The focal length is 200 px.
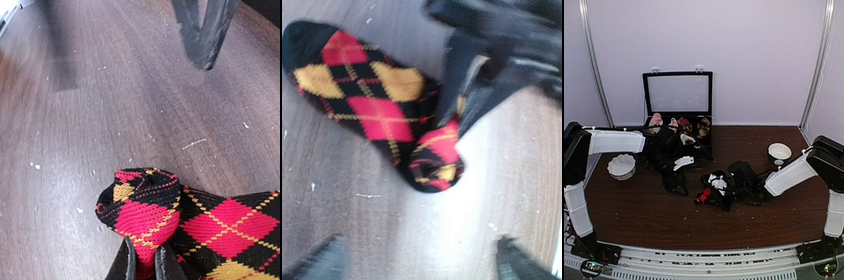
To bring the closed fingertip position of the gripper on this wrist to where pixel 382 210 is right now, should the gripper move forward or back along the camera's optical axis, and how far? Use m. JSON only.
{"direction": "forward", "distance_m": 0.053}

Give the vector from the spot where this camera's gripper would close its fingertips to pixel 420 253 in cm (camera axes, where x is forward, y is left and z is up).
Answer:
(5.5, 0.0, -3.9)

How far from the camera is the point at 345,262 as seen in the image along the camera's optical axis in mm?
128

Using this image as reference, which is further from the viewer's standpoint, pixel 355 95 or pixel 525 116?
pixel 525 116

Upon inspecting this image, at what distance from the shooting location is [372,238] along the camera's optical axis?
0.138 metres

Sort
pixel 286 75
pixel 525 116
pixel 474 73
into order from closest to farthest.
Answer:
pixel 474 73, pixel 286 75, pixel 525 116

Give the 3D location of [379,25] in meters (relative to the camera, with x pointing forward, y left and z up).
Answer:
(0.168, 0.042, 0.112)

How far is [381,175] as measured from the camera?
0.148 m

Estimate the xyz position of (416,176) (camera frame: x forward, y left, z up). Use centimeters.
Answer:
(13.2, 0.3, -2.5)

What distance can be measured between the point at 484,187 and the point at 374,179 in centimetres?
9.9

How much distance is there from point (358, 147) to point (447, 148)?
0.224 ft

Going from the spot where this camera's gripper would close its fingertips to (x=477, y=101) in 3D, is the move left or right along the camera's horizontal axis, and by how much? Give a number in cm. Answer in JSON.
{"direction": "right", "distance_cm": 3.7}

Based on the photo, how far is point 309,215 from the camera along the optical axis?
0.127 meters

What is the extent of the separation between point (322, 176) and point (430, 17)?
13.3cm

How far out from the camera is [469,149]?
0.174 m

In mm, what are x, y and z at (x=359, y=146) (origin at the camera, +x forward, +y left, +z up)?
(147, 49, -5)

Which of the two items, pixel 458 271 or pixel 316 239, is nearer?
pixel 316 239

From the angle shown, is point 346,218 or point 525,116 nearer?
point 346,218

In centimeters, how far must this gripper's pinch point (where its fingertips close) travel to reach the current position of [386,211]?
6.0

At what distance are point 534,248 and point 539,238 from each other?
0.013 metres

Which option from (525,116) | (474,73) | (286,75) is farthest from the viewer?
(525,116)

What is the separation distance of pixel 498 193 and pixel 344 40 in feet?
0.664

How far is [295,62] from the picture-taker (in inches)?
5.39

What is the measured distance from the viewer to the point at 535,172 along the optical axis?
0.194 meters

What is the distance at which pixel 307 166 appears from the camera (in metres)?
0.133

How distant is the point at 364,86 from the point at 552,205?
245 mm

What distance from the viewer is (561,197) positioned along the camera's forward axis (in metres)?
0.203
